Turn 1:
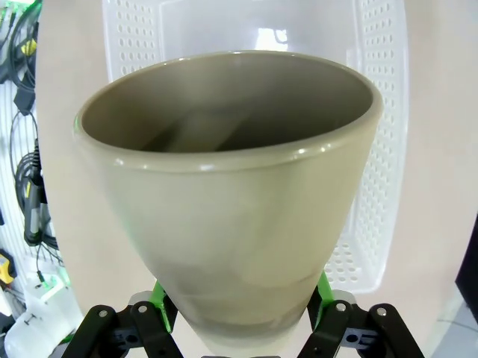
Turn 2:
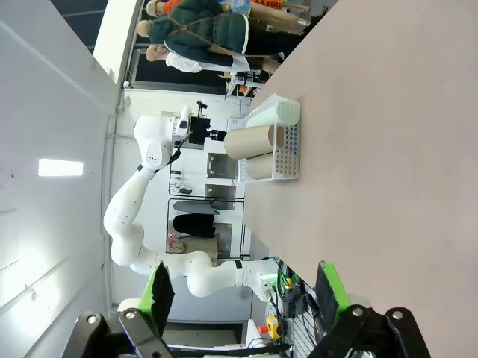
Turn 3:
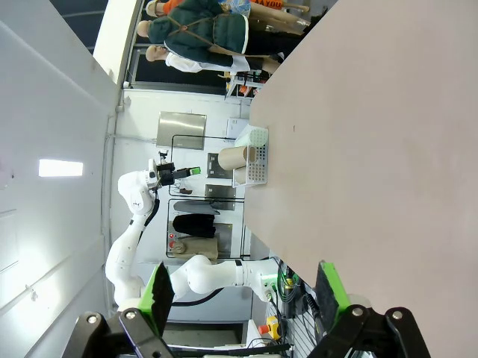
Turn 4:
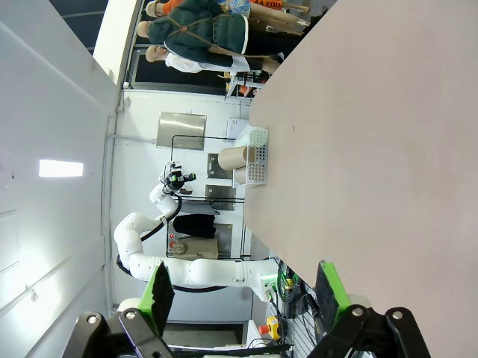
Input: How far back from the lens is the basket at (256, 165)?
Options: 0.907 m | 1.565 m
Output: 0.907 m
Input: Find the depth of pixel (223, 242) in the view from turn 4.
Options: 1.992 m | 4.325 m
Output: 4.325 m
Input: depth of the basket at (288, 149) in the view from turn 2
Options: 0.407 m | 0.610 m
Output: 0.610 m
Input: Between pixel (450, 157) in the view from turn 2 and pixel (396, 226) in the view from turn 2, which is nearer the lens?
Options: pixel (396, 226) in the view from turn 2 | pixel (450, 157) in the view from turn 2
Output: pixel (450, 157) in the view from turn 2
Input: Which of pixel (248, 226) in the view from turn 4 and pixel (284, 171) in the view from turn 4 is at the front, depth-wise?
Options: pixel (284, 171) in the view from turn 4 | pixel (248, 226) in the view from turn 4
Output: pixel (284, 171) in the view from turn 4
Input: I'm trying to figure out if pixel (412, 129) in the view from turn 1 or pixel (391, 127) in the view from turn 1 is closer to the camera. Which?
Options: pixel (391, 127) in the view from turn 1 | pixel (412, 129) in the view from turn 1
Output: pixel (391, 127) in the view from turn 1
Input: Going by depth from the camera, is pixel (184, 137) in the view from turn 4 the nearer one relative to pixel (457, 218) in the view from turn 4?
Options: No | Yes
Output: No
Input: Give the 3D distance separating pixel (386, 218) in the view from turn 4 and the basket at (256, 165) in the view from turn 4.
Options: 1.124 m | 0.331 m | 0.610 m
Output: 0.610 m
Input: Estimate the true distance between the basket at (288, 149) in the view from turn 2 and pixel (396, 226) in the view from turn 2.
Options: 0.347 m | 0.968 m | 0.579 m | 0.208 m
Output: 0.347 m
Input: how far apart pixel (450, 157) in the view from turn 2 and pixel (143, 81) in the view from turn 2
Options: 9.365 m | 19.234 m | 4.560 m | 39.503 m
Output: 4.560 m
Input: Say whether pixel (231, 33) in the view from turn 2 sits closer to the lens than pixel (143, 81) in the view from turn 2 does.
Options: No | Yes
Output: Yes
